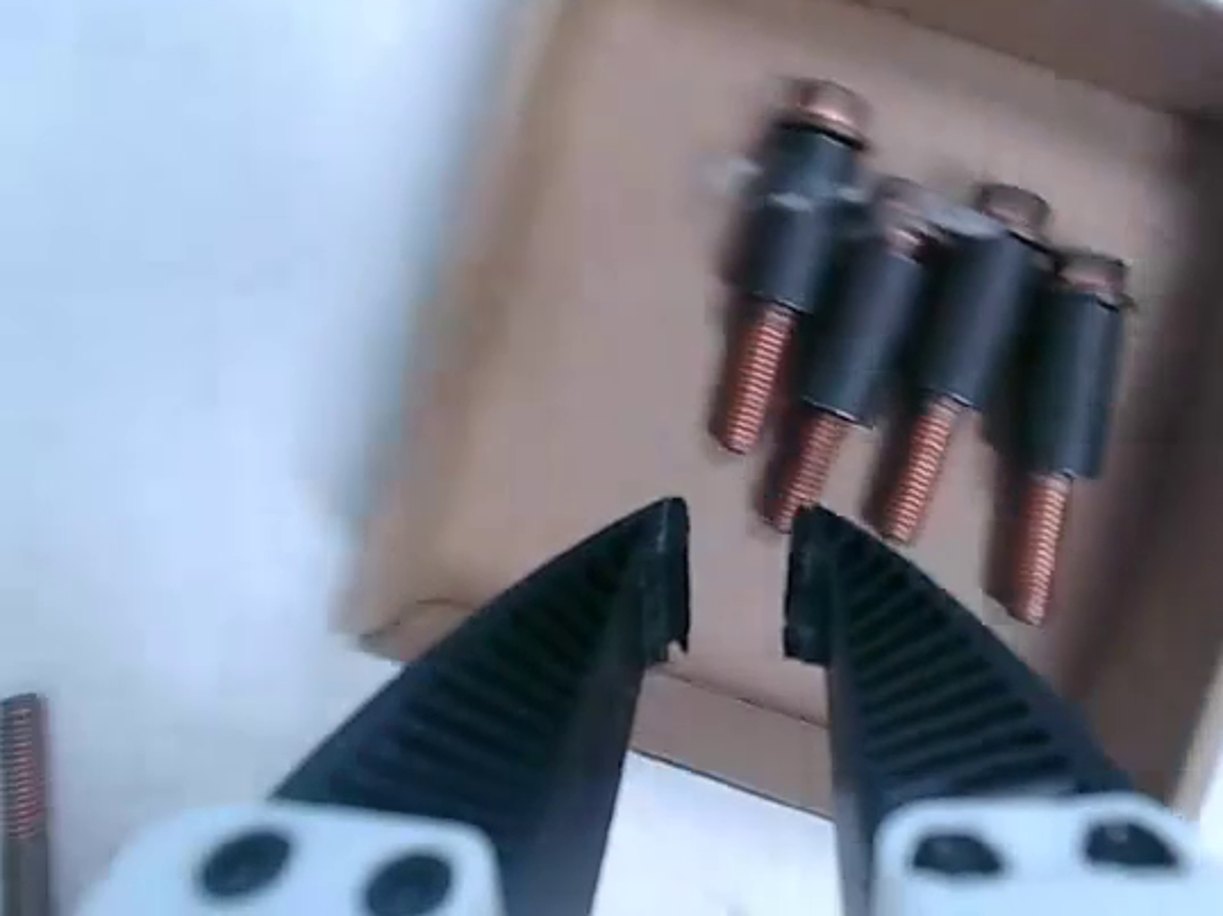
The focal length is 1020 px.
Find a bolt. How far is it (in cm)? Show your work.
Pixel: (814, 137)
Edges: (721, 444), (833, 84)
Span in the image = √((833 − 721)² + (444 − 84)²) = 377 px
Actual span ≈ 7.6 cm
Distance from the camera = focal length × actual span ÷ span in the image = 1020 × 7.6 ÷ 377 = 20.6 cm
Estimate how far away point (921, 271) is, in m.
0.21
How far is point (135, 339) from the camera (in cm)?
21.0
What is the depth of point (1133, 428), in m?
0.22
